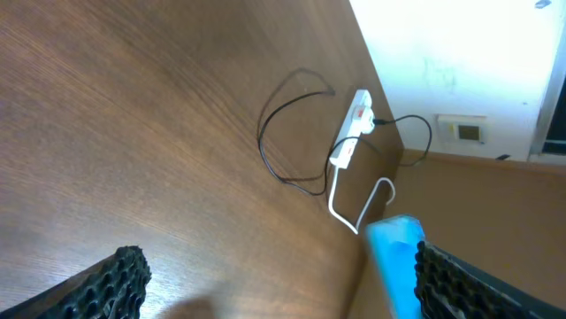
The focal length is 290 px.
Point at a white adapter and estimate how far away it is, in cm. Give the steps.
Position in the image: (356, 125)
Edges: (340, 167), (370, 95)
Size in the image = sqrt((370 - 340)^2 + (167 - 95)^2) = 78 px
True size: about 19.8 cm
Distance = focal length * true size / size in the image = 290 * 19.8 / 78 = 73.6 cm
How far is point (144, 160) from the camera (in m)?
0.34
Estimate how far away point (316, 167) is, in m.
0.64
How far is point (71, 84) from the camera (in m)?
0.27
